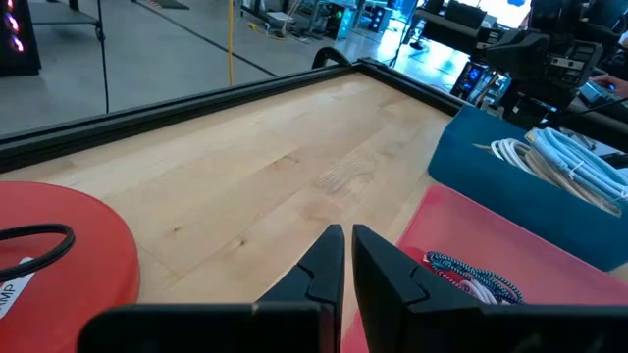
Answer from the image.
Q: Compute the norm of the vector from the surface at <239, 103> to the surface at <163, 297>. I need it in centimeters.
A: The surface at <163, 297> lies at a distance from the surface at <239, 103> of about 29.4 centimetres.
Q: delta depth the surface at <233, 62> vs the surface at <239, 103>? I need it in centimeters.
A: With the surface at <239, 103> set to zero depth, the surface at <233, 62> sits at 245.1 centimetres.
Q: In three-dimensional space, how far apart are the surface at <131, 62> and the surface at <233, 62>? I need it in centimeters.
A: The surface at <233, 62> lies at a distance from the surface at <131, 62> of about 84.0 centimetres.
